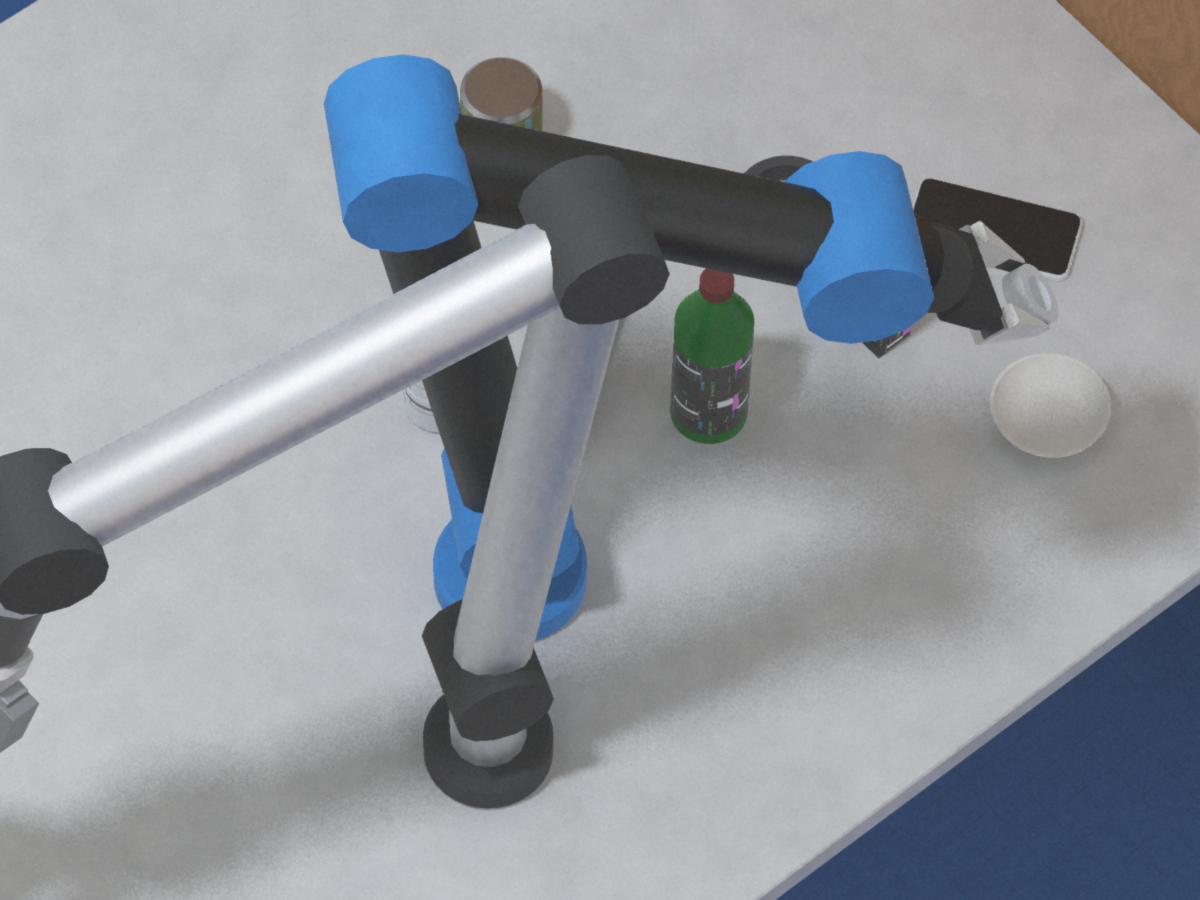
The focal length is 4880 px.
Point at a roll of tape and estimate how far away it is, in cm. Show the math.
Pixel: (1030, 293)
Endpoints: (1016, 269), (1041, 320)
Size in the image = sqrt((1041 - 1016)**2 + (320 - 269)**2) = 57 px
Real size ~ 4.6 cm
Distance = focal length * real size / size in the image = 4880 * 4.6 / 57 = 393.8 cm
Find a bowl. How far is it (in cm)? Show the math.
Pixel: (1050, 405)
Endpoints: (990, 405), (1110, 405)
Size in the image = 1110 - 990 = 120 px
Real size ~ 10.6 cm
Distance = focal length * real size / size in the image = 4880 * 10.6 / 120 = 431.1 cm
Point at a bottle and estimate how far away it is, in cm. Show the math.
Pixel: (711, 361)
Endpoints: (673, 354), (751, 359)
Size in the image = sqrt((751 - 673)**2 + (359 - 354)**2) = 78 px
Real size ~ 6.7 cm
Distance = focal length * real size / size in the image = 4880 * 6.7 / 78 = 419.2 cm
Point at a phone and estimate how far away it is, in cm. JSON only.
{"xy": [1007, 218], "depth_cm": 442.9}
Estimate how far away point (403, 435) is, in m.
4.31
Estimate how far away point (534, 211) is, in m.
3.52
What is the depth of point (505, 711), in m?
3.99
